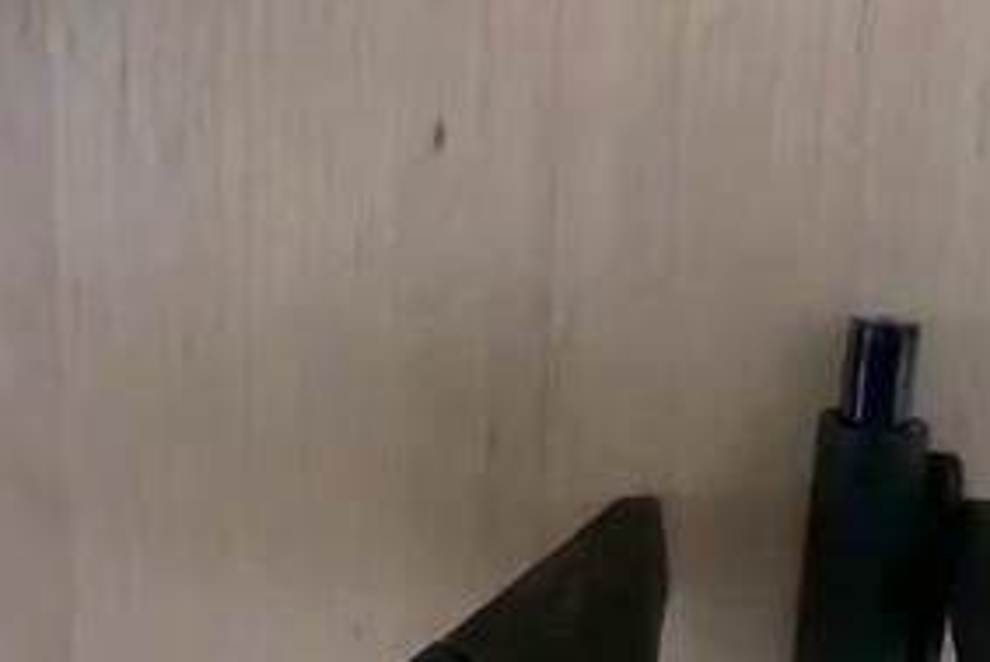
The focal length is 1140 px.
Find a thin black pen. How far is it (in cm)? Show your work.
Pixel: (858, 590)
Edges: (794, 644), (940, 659)
Size in the image = sqrt((940 - 794)^2 + (659 - 644)^2) = 147 px
Real size: about 1.3 cm
Depth = focal length * real size / size in the image = 1140 * 1.3 / 147 = 10.1 cm
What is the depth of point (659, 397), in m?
0.09
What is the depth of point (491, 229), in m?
0.09
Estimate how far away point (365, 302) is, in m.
0.09
